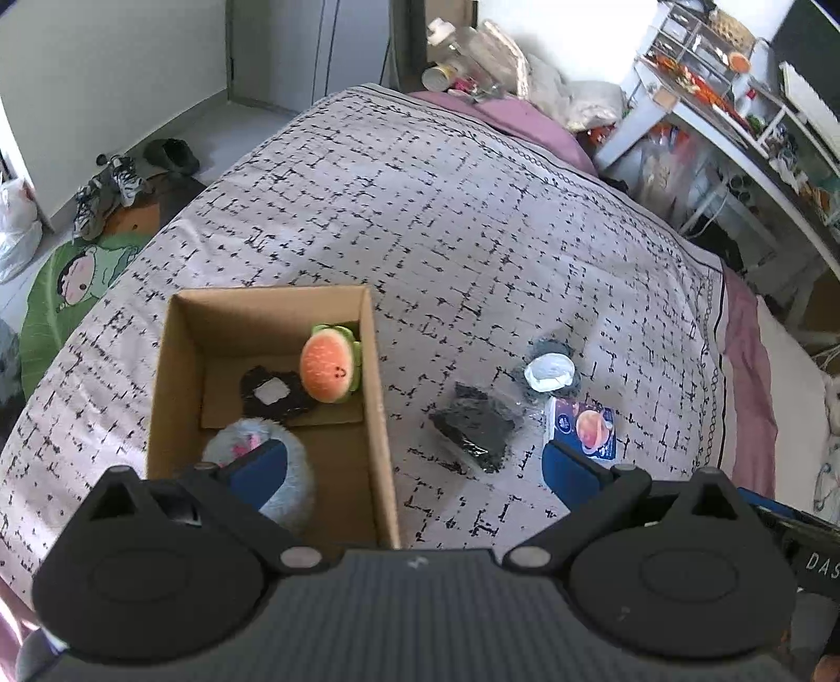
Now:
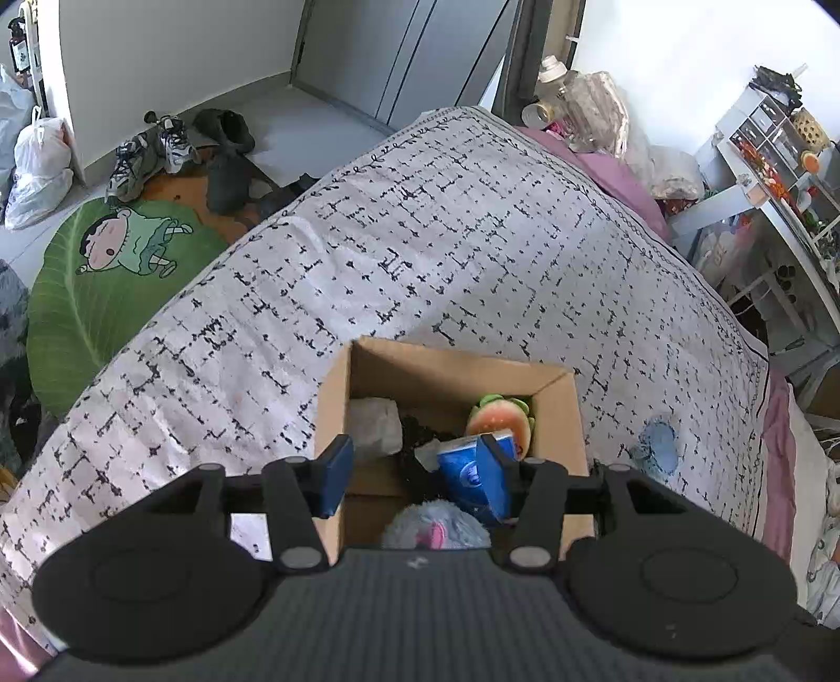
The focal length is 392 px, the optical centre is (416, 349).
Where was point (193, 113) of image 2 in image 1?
[141, 147]
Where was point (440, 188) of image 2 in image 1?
[309, 165]
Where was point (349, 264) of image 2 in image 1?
[221, 247]
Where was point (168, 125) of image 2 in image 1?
[117, 163]
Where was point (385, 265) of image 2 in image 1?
[250, 242]
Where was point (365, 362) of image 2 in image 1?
[192, 311]
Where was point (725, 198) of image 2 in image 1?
[638, 112]
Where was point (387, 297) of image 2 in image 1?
[252, 267]
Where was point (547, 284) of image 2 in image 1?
[417, 227]
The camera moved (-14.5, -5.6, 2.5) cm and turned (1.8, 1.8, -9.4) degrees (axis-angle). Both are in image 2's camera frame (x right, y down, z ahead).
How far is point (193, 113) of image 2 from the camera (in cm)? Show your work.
In image 1: (141, 147)
Lens distortion: too large to triangulate
Depth ≈ 98.8 cm
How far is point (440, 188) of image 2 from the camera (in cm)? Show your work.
In image 1: (309, 165)
Lens distortion: too large to triangulate
Depth ≈ 45.1 cm
